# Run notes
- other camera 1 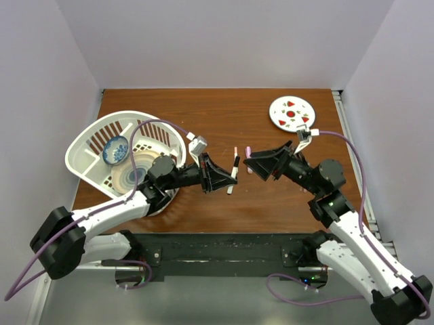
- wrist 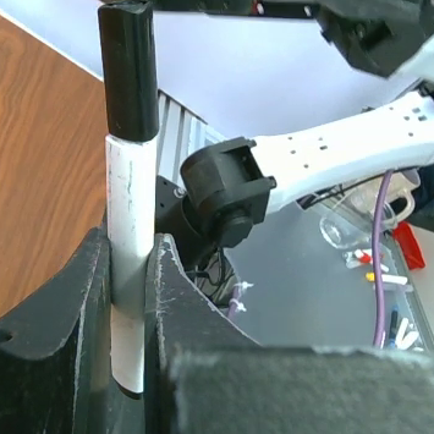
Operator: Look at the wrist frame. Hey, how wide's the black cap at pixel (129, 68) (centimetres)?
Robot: 1.2 cm.
